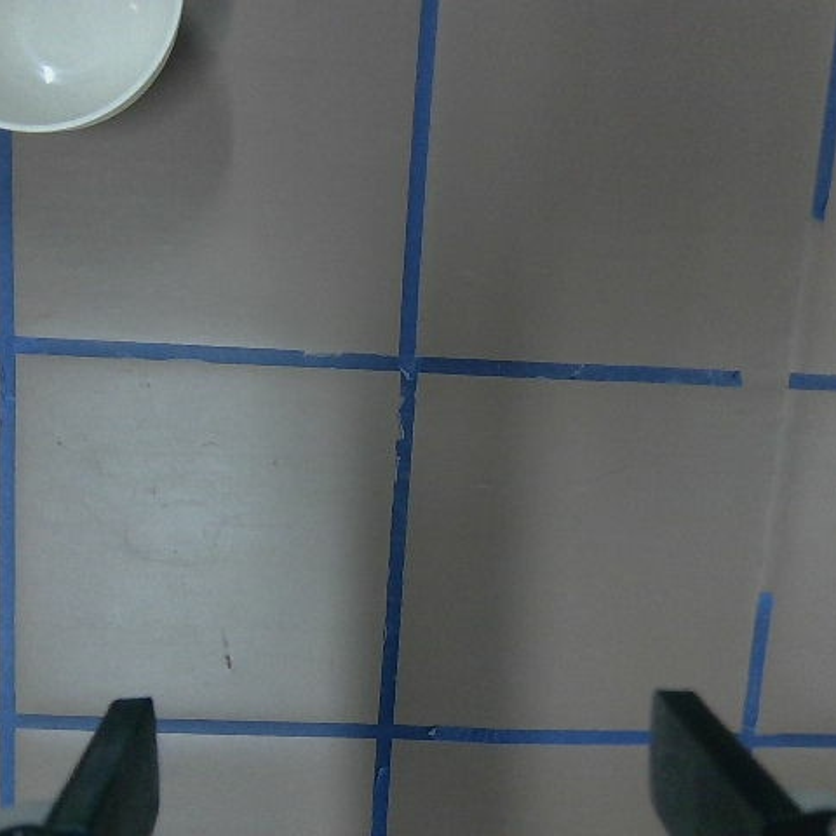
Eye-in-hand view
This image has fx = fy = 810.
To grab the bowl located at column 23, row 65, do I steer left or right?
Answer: Left
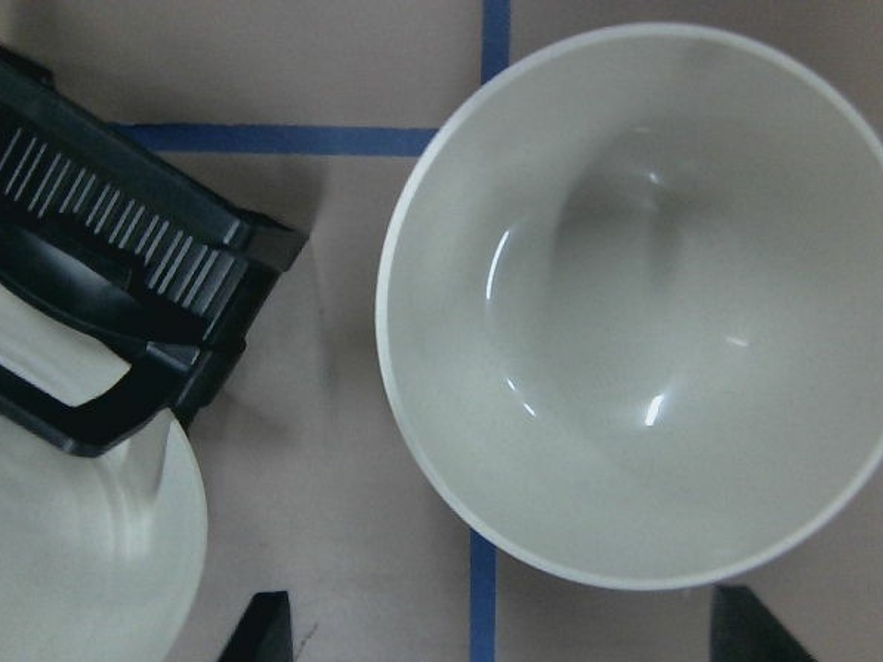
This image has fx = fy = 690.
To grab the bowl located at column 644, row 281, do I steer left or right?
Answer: Right
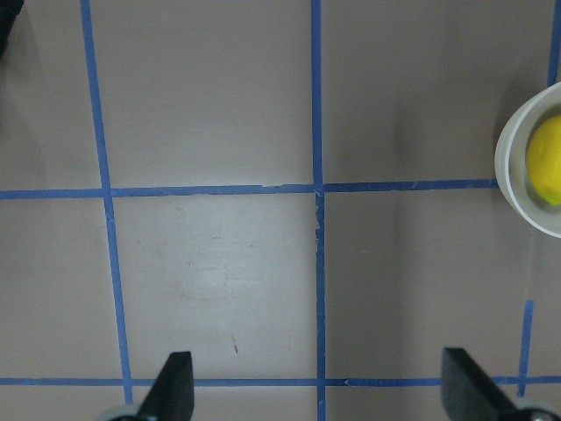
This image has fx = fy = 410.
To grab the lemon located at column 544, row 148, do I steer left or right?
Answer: Right
